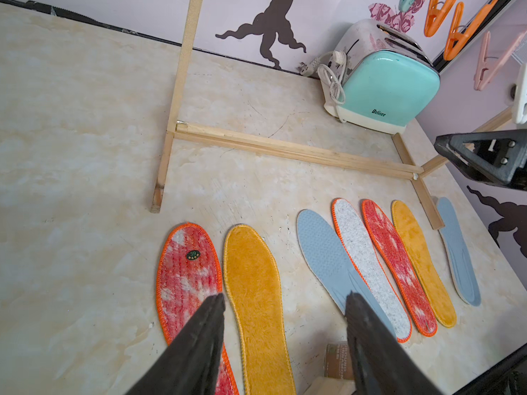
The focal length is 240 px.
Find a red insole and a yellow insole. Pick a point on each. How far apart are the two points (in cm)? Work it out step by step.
Red insole: at (383, 233), depth ≈ 48.3 cm
Yellow insole: at (251, 272), depth ≈ 34.2 cm
Gap in the image plane ≈ 25.2 cm
Depth gap = 48.3 − 34.2 = 14.1 cm
Straight-line distance = √(gap in the image plane² + depth gap²) = √(25.2² + 14.1²) = 28.9 cm
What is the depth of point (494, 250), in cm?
61.4
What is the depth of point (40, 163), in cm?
31.3
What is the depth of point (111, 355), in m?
0.248
